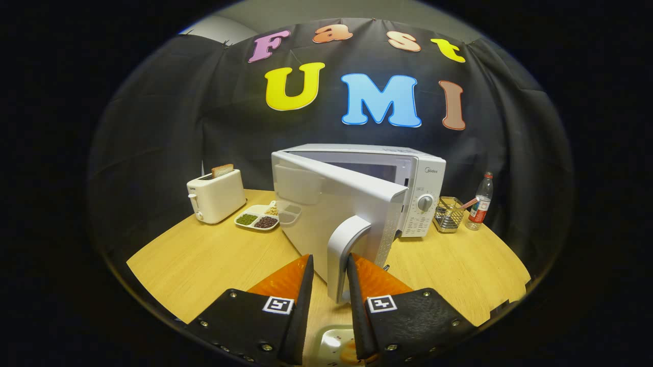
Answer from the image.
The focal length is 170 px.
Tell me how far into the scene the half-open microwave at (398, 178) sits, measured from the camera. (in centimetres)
35.8 centimetres
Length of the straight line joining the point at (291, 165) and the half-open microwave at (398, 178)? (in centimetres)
23.7 centimetres
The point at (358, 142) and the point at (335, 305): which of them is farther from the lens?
the point at (358, 142)
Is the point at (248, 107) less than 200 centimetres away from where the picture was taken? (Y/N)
Y
